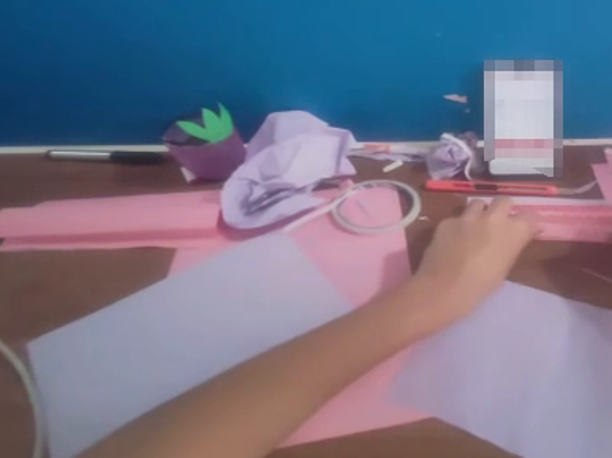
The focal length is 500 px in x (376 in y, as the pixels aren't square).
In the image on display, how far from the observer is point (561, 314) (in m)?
0.388

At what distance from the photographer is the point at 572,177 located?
0.493m

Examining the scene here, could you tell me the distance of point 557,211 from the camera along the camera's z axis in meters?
0.452

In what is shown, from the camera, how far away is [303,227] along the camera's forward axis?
545 millimetres

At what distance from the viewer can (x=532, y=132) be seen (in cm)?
46.4

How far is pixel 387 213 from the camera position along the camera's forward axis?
1.736 feet

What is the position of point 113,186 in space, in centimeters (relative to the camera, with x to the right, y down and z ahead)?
(-21.5, -7.3, 69.4)

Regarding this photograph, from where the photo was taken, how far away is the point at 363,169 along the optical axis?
598 millimetres

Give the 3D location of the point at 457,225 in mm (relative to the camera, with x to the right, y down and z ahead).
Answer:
(120, 0, 404)

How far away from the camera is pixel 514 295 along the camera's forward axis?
1.346 feet

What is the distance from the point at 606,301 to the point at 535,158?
7.77 inches

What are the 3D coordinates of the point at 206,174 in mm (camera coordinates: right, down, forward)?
(-109, -85, 637)

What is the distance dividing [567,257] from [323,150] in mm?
289

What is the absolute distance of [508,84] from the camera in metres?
0.464

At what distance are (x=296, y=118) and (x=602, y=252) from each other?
1.255 feet
